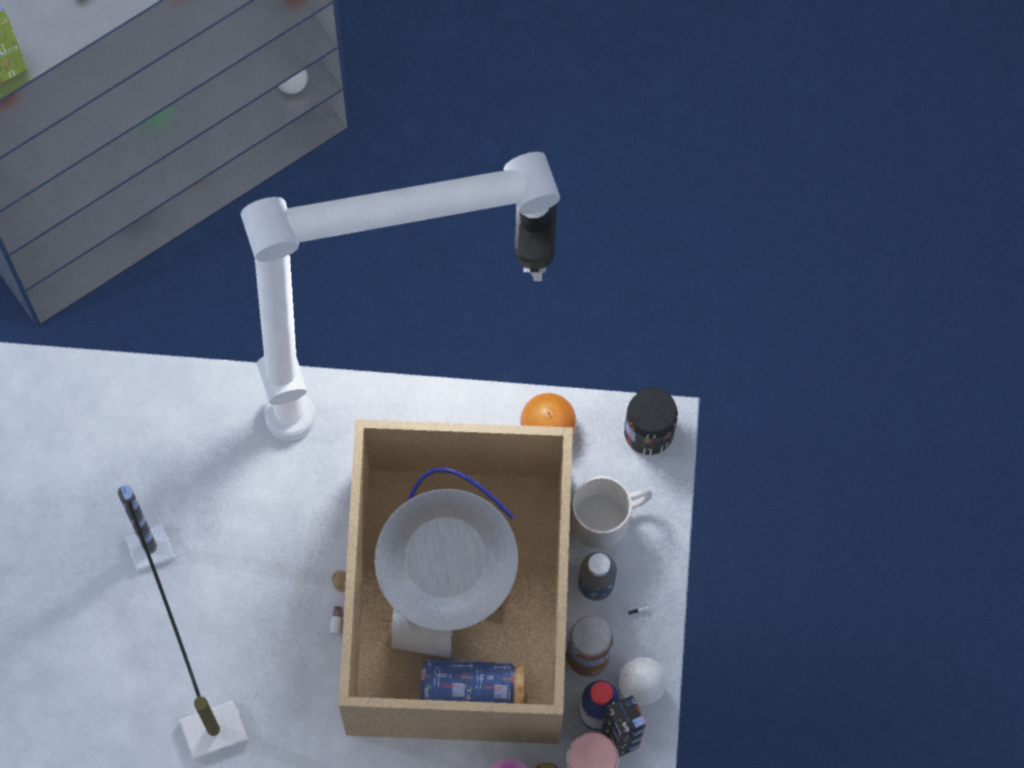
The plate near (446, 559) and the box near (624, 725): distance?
about 1.1 feet

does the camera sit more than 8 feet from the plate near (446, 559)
yes

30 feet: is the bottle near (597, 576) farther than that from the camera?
no

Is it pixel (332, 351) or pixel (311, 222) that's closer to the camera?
pixel (311, 222)

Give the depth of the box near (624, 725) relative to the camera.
about 12.6 feet

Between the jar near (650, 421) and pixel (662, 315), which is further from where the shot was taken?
pixel (662, 315)

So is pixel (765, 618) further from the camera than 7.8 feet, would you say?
yes

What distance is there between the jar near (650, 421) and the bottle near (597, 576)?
about 0.8 feet

